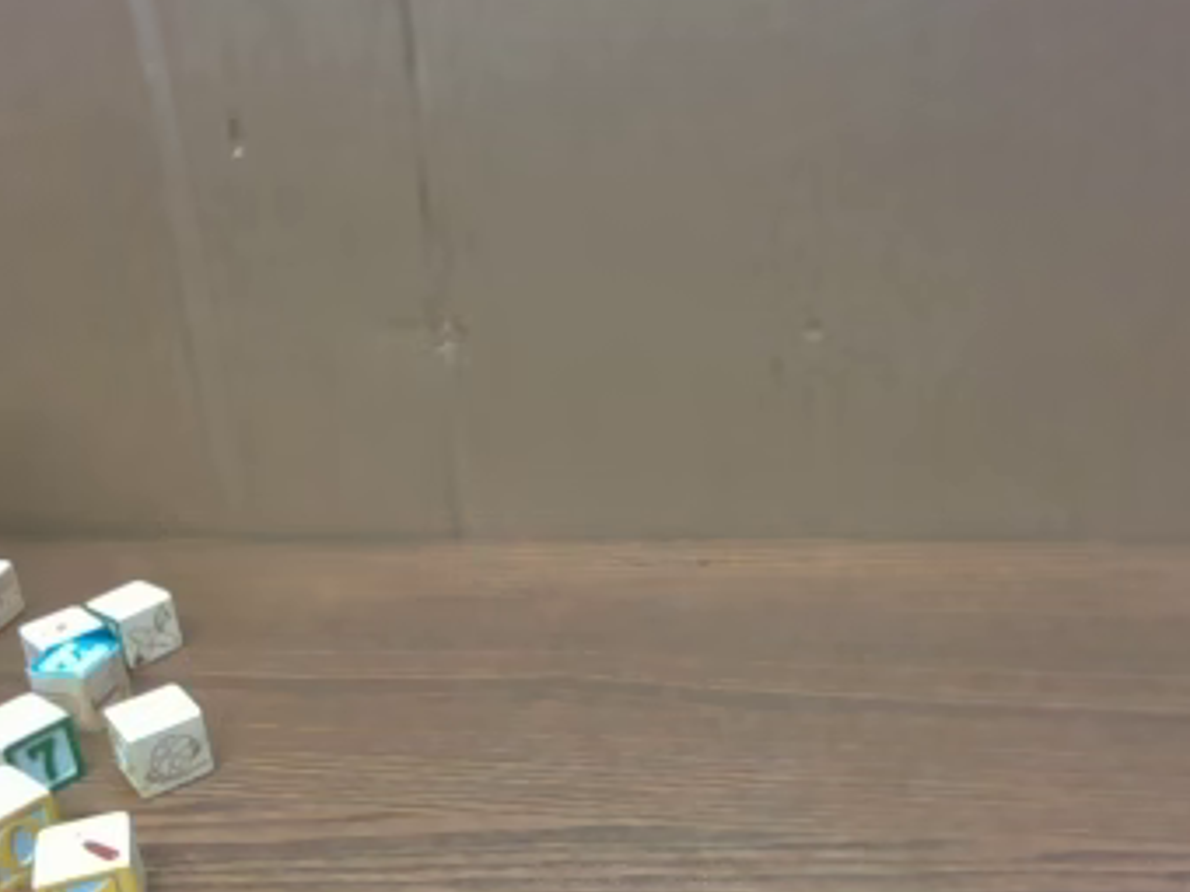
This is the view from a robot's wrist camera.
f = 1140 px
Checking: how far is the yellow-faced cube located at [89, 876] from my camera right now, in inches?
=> about 14.3 in
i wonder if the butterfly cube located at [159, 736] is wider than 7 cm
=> no
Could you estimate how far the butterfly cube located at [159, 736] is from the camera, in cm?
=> about 44.0 cm
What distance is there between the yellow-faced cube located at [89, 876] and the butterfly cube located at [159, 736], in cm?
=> about 8.4 cm
